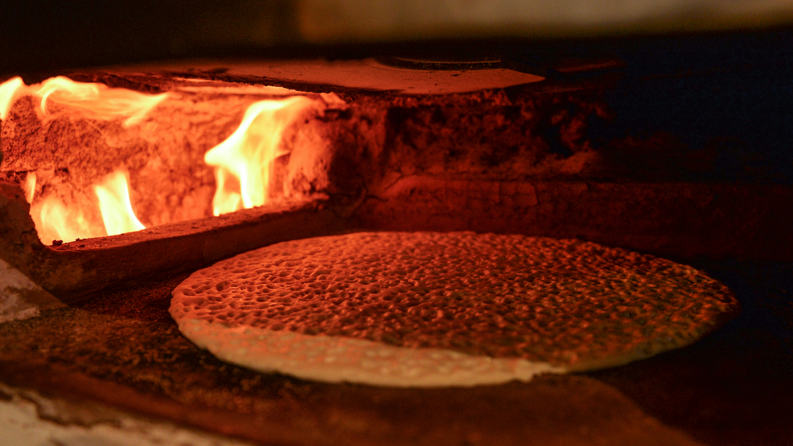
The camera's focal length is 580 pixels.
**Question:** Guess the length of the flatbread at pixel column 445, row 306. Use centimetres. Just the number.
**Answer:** 28.9

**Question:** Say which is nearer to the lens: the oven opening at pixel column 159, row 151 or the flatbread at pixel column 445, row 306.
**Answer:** flatbread

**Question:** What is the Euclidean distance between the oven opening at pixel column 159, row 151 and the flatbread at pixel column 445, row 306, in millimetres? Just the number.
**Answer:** 384

